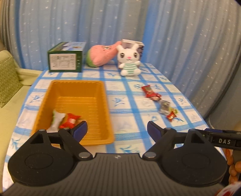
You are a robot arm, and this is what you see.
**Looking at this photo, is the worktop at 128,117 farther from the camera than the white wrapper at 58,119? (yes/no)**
yes

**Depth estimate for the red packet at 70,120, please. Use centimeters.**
32

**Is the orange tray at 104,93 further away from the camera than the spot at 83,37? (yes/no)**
no

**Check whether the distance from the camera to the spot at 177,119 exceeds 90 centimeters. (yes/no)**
no

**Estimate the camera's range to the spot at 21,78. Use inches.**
35

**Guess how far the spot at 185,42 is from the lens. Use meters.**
0.74

